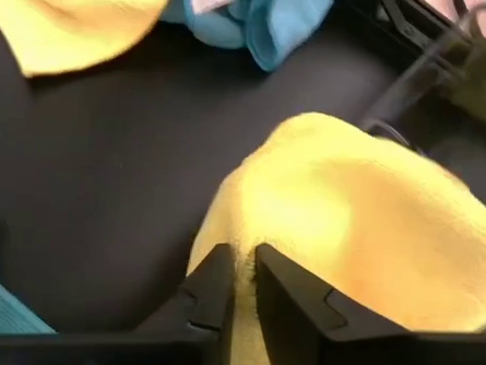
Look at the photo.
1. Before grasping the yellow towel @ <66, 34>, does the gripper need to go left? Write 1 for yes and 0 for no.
1
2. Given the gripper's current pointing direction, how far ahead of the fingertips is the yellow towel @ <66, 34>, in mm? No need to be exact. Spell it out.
One hundred fifty-eight millimetres
